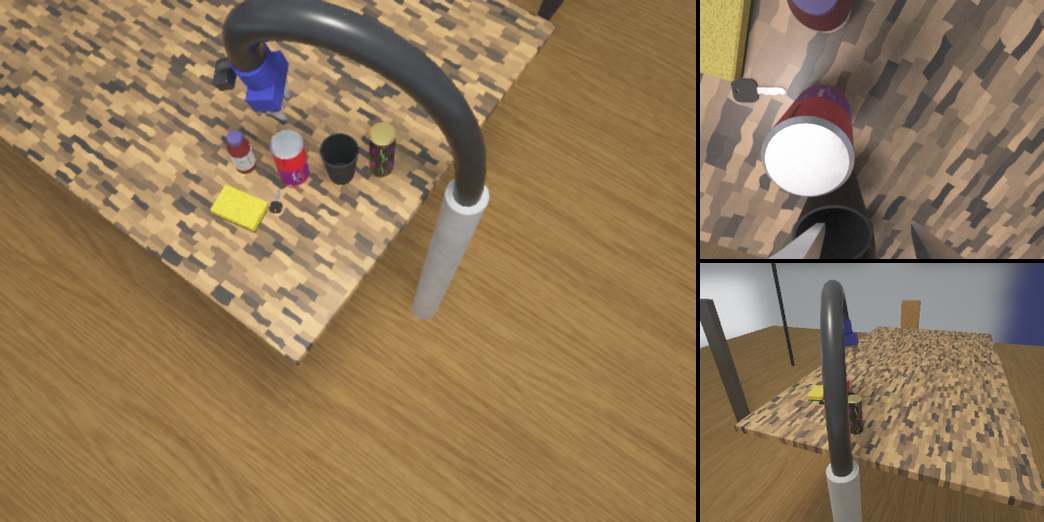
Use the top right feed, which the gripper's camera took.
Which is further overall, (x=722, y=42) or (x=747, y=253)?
(x=747, y=253)

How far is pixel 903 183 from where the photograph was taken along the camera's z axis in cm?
32.5

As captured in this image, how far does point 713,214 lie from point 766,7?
0.277m

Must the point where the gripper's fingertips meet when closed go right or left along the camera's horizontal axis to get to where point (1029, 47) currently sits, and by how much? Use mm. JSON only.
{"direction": "right", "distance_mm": 191}

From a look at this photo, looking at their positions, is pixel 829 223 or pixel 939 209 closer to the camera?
pixel 829 223

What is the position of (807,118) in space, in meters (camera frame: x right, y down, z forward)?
(-0.043, -0.007, 0.151)

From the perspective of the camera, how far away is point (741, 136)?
0.897ft

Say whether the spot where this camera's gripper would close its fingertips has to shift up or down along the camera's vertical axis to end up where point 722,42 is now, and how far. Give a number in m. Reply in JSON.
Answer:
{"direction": "up", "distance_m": 0.130}

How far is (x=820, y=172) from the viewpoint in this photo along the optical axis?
0.165m

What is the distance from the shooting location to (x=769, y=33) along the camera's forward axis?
0.236 meters

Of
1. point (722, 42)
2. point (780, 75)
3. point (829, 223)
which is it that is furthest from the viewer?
point (829, 223)

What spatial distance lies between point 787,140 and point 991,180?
1.019 feet

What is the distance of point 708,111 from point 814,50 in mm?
141

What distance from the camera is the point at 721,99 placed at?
0.255 meters

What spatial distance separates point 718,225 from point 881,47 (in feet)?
1.074

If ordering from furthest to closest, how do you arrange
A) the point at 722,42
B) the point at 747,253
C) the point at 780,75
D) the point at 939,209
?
1. the point at 747,253
2. the point at 939,209
3. the point at 780,75
4. the point at 722,42

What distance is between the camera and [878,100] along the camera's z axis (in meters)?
0.275

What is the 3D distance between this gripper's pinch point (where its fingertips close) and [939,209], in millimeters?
274

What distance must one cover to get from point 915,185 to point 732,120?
0.254 meters

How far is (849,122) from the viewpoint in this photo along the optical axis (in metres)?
0.196

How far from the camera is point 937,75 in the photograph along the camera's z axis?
271mm

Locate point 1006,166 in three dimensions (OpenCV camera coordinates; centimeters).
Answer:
(19.9, 5.5, 33.4)

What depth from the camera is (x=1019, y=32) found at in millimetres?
263

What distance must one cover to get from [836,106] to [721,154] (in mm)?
184

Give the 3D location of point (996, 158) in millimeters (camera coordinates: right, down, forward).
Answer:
(181, 42, 326)

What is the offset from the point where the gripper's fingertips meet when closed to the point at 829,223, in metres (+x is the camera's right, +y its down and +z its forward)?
(-0.050, 0.068, 0.168)
